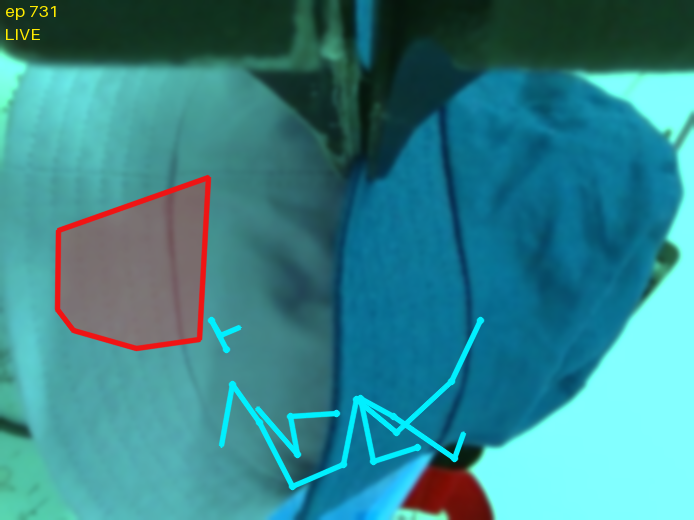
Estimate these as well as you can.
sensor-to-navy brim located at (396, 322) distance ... 14.5 centimetres.
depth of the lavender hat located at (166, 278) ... 17.6 centimetres.
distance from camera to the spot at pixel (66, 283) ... 18.2 centimetres.
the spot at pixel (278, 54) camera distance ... 3.3 centimetres.
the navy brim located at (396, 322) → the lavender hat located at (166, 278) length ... 7.8 centimetres.
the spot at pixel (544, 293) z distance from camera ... 17.2 centimetres.
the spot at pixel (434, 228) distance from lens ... 15.4 centimetres.
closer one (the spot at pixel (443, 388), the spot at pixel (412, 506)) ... The spot at pixel (443, 388).
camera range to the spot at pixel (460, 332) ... 15.6 centimetres.
